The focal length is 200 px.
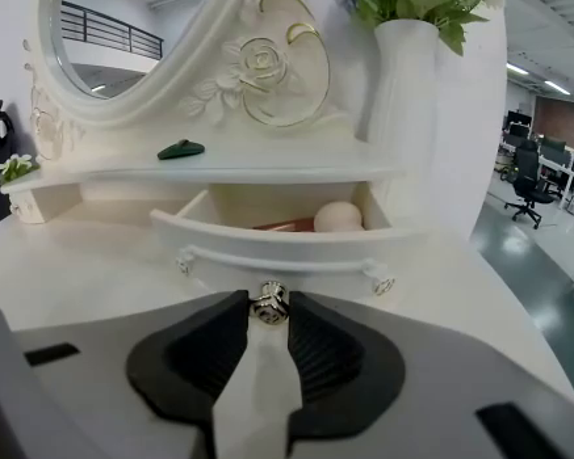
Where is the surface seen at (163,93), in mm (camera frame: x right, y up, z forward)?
(-167, 181, 198)

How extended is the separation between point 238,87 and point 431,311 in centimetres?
31.4

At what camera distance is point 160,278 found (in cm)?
16.7

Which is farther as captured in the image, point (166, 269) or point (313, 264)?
point (166, 269)

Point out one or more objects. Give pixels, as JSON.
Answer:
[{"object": "small drawer", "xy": [272, 243]}, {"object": "silver drawer knob", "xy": [268, 302]}]

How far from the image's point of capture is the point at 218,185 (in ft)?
0.548

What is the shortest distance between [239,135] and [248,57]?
0.335 feet

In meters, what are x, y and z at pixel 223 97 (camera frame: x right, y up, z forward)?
(-0.082, 0.172, 0.215)

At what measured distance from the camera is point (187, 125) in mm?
236

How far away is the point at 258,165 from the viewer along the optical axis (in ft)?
0.474

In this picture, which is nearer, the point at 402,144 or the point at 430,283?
the point at 430,283

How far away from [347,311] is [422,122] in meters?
0.224

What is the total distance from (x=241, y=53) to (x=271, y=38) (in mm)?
42

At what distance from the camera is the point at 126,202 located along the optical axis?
28.3 centimetres

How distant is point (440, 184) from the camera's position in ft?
0.718

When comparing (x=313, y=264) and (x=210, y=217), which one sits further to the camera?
(x=210, y=217)

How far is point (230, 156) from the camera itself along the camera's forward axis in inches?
6.97

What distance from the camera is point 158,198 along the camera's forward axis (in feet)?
0.931
